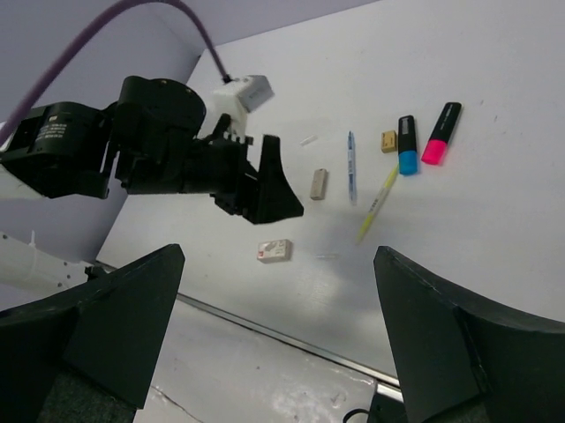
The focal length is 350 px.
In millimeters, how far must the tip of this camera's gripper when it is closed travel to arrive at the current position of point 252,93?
257

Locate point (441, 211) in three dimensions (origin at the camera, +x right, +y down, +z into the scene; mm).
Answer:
(203, 3, 463)

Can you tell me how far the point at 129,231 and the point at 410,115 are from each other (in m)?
0.685

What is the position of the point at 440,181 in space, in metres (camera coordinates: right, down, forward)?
(0.210, -0.039, 0.483)

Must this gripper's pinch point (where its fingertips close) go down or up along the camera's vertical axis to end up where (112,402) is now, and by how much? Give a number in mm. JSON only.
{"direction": "down", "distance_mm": 34}

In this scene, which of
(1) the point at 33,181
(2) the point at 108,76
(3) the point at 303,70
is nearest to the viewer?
(1) the point at 33,181

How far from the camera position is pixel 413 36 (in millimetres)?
632

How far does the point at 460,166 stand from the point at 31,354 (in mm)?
508

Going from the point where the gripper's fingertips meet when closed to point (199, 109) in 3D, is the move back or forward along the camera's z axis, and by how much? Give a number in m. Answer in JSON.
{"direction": "forward", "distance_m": 0.167}

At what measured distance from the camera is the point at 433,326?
88 mm

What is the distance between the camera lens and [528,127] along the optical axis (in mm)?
452

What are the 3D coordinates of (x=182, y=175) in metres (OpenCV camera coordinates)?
(-0.109, -0.034, 0.349)

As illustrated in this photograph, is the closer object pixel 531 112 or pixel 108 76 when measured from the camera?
pixel 531 112

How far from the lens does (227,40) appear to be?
1.004 metres

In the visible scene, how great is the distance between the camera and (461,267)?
16.54 inches

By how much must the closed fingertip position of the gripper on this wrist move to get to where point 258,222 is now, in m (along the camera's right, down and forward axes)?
(-0.030, -0.004, 0.237)

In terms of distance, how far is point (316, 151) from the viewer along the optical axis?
63.3 cm

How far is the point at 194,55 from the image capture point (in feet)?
3.645

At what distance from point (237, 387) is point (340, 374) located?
16.5 cm

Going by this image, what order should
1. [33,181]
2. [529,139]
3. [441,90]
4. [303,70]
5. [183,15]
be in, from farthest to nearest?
[183,15], [303,70], [441,90], [529,139], [33,181]

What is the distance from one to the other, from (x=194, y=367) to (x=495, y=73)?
65.3cm

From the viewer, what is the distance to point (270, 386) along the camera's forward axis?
1.562 feet

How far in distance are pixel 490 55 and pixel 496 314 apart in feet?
1.920

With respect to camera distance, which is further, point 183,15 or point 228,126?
point 183,15

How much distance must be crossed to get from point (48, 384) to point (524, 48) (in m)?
0.648

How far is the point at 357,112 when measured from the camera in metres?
0.622
